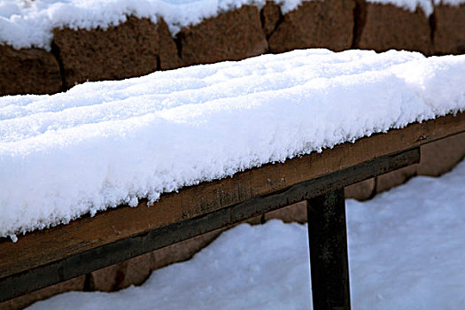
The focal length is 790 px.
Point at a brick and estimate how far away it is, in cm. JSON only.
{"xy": [115, 50], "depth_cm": 202.4}
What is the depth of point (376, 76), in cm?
146.0
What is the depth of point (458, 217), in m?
2.402
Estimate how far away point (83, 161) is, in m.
1.216
